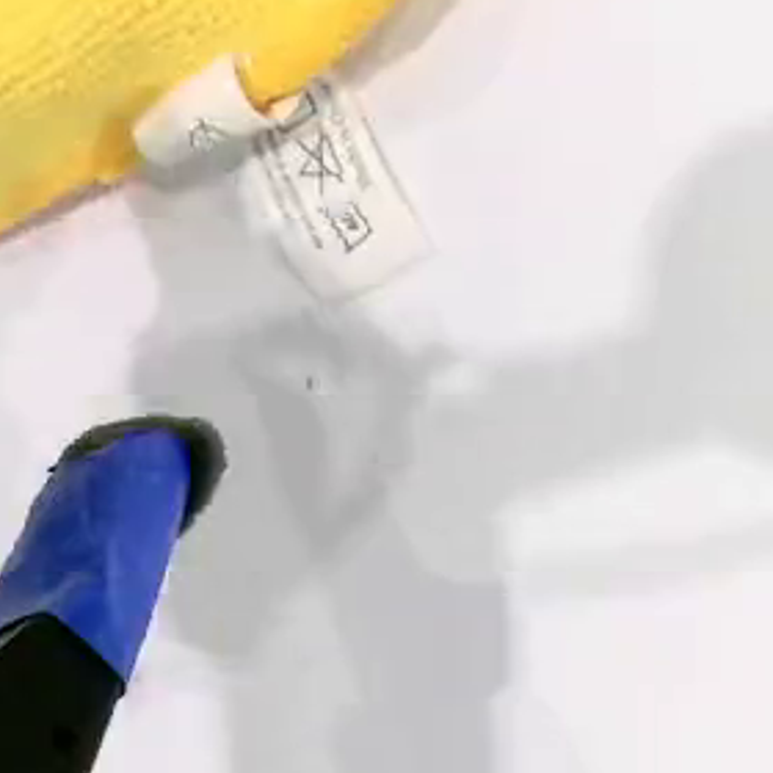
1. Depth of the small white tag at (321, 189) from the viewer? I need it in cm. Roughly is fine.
22 centimetres
